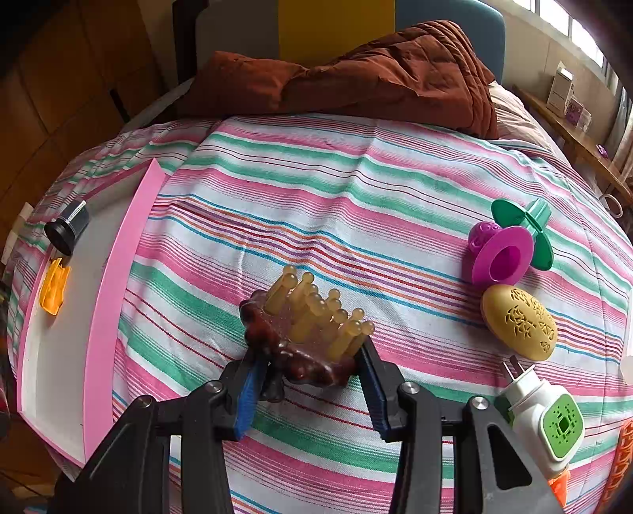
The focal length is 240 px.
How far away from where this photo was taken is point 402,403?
7.3 centimetres

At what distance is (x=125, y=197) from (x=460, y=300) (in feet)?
1.21

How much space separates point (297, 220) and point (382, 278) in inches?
3.06

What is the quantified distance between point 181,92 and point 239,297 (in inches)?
38.96

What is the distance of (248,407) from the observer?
77 millimetres

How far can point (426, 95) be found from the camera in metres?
0.22

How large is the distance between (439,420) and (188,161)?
1.020 feet

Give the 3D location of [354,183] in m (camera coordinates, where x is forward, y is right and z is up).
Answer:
(0.200, 0.038, 0.081)

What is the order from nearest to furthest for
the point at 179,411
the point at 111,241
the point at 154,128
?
the point at 179,411, the point at 111,241, the point at 154,128

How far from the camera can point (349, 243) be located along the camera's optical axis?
17.2 centimetres

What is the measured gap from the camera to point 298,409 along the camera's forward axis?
4.76 inches

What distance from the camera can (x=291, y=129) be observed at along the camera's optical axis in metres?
0.26

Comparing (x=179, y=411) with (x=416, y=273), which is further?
(x=416, y=273)

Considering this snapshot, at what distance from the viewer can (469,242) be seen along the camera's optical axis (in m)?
0.15

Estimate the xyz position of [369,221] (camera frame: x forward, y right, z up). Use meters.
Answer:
(0.181, 0.045, 0.042)

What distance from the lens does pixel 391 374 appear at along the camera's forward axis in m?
0.09

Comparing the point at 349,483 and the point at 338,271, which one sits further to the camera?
the point at 338,271
